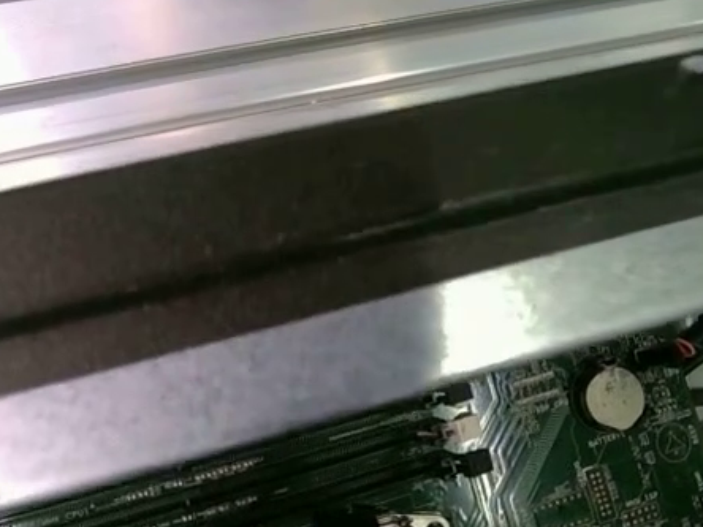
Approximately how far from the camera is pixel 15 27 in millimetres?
209

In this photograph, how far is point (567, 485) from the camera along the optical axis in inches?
7.73

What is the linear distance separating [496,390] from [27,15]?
20.0cm

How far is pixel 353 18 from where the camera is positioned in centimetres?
23.4

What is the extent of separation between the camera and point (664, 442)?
206 mm

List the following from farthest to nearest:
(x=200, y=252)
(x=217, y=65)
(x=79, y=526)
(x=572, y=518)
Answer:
(x=217, y=65)
(x=572, y=518)
(x=79, y=526)
(x=200, y=252)

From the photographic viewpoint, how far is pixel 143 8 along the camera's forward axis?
21.9 centimetres

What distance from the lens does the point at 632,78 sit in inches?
1.82

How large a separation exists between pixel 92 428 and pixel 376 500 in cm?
16.0

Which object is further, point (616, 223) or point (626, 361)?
point (626, 361)

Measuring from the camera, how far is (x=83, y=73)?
0.691 feet

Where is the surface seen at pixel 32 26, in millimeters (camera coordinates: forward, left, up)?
(210, 109, 81)

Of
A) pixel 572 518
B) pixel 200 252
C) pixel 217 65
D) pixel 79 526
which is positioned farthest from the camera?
pixel 217 65

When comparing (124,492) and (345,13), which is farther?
(345,13)

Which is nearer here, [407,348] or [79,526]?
[407,348]

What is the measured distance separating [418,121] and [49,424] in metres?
0.030

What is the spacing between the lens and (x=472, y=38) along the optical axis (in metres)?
0.242

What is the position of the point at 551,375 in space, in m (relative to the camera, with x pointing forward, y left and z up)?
(0.202, -0.063, -0.036)

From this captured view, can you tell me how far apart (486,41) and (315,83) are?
0.223ft

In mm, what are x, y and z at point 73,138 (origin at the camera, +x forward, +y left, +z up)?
(206, 93, 42)

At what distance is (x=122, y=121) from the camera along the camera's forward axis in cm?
21.1

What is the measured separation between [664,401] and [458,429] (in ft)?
0.261

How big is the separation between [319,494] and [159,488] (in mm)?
45
